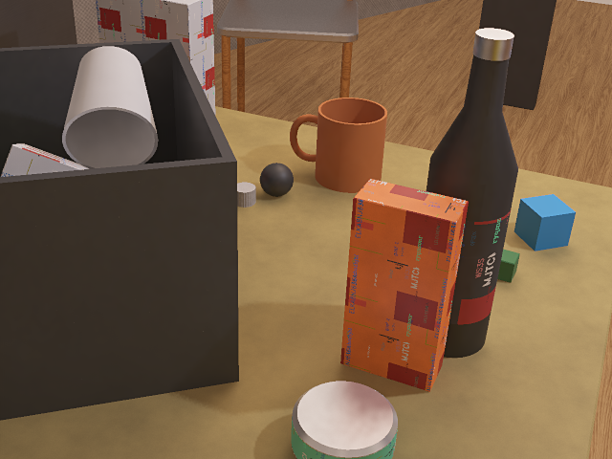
**Say the depth of the mug located at (345, 142). Report lengths in inches.**
Roughly 39.3 inches.

**So how far away from us is the spot at pixel (178, 147) in this picture? Report lengths in inches.**
Roughly 35.0 inches.

**Can you tell me whether the cap located at (246, 194) or the cup located at (109, 128) is closer to the camera?**
The cup.

**Not the pixel distance, the real one: how far is the spot at pixel (299, 427) from the cup located at (109, 128)? Report lengths in inches.**
Roughly 14.1 inches.

**Which is further into the scene, the spot at pixel (113, 263) or the spot at pixel (354, 120)?**
The spot at pixel (354, 120).

**How far is the spot at pixel (299, 427) from where the picture was taken? Report lengths in inches.**
Roughly 24.7 inches.

**The cube located at (544, 222) or the spot at pixel (605, 74): which one is farther away from the camera?**
The spot at pixel (605, 74).

**Estimate the distance between the camera and the spot at pixel (461, 269). Report lengths in inches.**
Roughly 27.8 inches.

